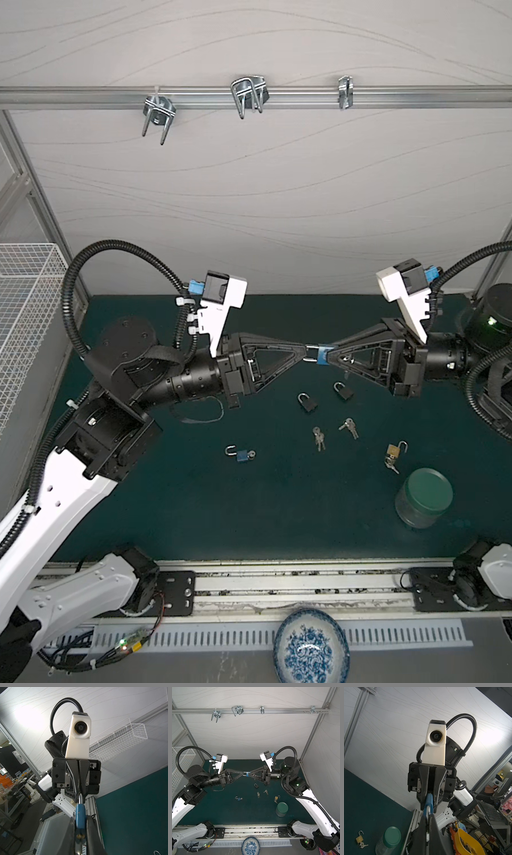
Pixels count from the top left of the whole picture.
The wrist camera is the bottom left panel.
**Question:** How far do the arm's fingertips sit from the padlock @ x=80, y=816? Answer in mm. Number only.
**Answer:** 13

